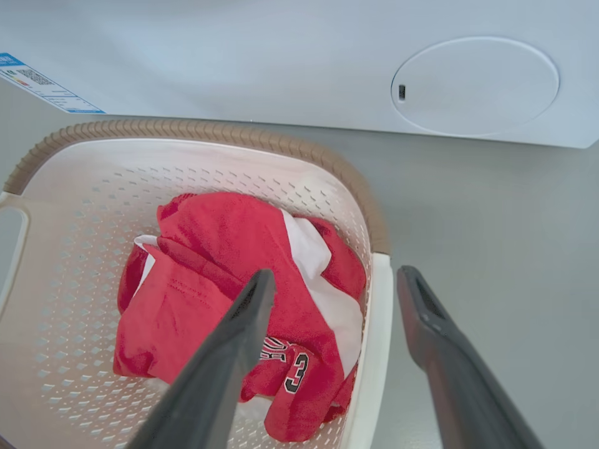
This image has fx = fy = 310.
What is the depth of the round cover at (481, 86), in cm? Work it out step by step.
True size ~ 9.9 cm
Edges: (392, 86), (558, 86)
Size in the image = 558 - 392 = 166 px
Distance from the camera = focal length * true size / size in the image = 310 * 9.9 / 166 = 18.5 cm
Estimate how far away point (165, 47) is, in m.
0.212
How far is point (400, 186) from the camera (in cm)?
32.5
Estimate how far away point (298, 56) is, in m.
0.196
